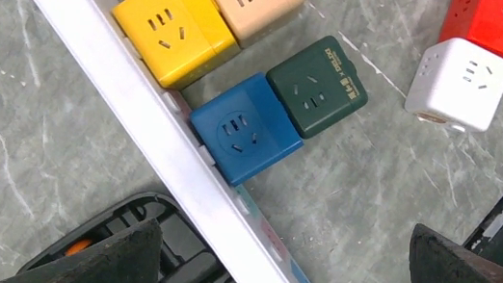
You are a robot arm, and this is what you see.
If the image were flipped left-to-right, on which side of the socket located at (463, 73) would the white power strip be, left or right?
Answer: right
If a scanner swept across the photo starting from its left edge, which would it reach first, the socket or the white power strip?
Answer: the white power strip
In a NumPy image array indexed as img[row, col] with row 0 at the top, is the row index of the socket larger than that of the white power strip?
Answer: yes
